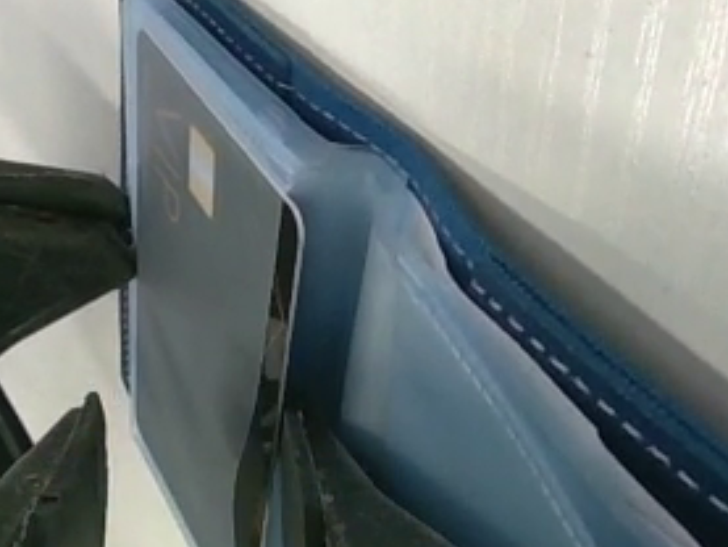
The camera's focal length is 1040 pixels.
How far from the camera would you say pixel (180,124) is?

0.145 m

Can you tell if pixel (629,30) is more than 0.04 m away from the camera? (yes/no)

yes

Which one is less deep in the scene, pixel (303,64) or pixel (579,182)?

pixel (579,182)

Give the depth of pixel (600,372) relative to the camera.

0.095 m

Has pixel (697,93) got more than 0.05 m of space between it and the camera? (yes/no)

yes

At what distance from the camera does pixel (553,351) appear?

0.099 m

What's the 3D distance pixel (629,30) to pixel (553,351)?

0.030 m

